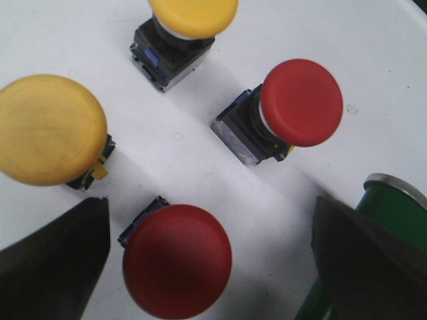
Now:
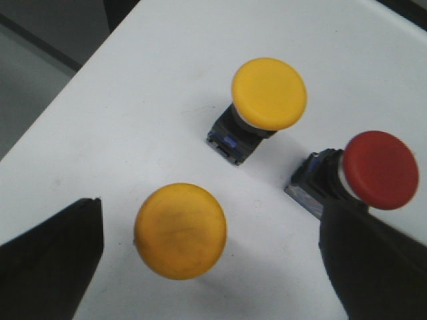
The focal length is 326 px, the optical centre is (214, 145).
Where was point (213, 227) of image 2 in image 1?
[86, 132]
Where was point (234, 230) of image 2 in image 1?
[147, 160]
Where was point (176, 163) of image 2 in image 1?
[91, 77]
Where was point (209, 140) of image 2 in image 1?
[134, 58]
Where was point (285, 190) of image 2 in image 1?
[211, 127]
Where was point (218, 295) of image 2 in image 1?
[116, 225]
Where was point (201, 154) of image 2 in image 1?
[122, 72]
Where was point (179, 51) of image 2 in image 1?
out of view
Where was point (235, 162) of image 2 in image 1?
[161, 88]
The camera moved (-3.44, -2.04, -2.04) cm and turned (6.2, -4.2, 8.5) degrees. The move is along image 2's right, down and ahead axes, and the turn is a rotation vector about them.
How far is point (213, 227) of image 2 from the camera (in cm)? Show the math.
Same point in image 1: (86, 132)
Lens distortion: small
With the camera's turn undone = (86, 132) rotated by (-6.2, 4.2, -8.5) degrees = (114, 184)
Disparity in x = 114 − 213 = -99 px
Pixels from centre = 114 − 214 = -100 px
Depth = (focal length × move right − pixels from centre × move ahead) / disparity = (326 × (-3.44) − (-100) × (-2.04)) / (-99) = (-1121.44 − 204) / (-99) = -1325.44 / (-99) = 13.4 cm
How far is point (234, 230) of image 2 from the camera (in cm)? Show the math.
Same point in image 1: (147, 160)
Lens distortion: small
With the camera's turn undone = (147, 160) rotated by (-6.2, 4.2, -8.5) degrees = (176, 203)
Disparity in x = 176 − 234 = -58 px
Pixels from centre = 176 − 214 = -38 px
Depth = (focal length × move right − pixels from centre × move ahead) / disparity = (326 × (-3.44) − (-38) × (-2.04)) / (-58) = (-1121.44 − 77.52) / (-58) = -1198.96 / (-58) = 20.7 cm
